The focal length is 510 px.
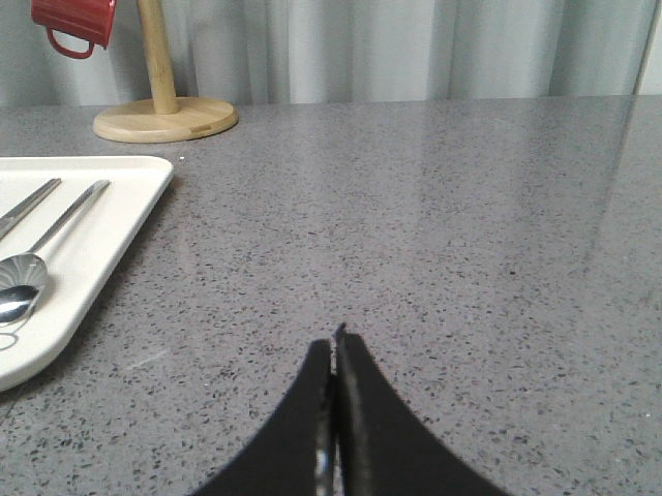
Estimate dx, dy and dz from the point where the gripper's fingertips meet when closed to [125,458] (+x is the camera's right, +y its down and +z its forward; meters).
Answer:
(-0.076, 0.048, 0.068)

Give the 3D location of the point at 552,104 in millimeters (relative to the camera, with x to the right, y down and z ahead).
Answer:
(273, -159, 622)

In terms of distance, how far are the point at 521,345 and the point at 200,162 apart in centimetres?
32.1

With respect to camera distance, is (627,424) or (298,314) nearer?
(627,424)

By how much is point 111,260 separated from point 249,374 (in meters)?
0.112

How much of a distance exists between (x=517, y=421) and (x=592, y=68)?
0.579 m

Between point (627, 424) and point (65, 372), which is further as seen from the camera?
point (65, 372)

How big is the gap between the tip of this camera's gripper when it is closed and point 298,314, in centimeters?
14.2

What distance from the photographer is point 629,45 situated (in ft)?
2.048

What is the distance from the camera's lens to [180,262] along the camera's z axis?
30.3 cm

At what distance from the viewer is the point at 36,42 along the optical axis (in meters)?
0.609

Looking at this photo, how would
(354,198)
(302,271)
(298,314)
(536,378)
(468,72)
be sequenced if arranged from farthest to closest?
1. (468,72)
2. (354,198)
3. (302,271)
4. (298,314)
5. (536,378)

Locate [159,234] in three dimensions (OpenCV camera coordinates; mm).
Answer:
(-110, -1, 335)

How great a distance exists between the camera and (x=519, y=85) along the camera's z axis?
2.105 ft

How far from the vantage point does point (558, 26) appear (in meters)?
0.611

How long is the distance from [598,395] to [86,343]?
22.6 centimetres

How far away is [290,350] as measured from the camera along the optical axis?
233 millimetres

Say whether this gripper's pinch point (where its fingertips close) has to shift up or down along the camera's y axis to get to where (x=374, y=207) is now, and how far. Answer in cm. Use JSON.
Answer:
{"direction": "up", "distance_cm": 5.3}

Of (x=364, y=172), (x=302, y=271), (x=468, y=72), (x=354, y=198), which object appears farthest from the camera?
(x=468, y=72)

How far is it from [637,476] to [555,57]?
22.76 inches

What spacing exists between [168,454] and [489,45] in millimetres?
591

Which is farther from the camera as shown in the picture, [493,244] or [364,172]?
[364,172]

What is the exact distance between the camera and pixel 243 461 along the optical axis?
69 millimetres

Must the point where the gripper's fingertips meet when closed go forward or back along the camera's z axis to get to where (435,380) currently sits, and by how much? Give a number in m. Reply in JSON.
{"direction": "forward", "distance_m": 0.100}

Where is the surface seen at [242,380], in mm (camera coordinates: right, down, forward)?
(-36, 62, 217)

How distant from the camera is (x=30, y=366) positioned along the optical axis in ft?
0.687

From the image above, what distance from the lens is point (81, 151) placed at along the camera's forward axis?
0.482 meters
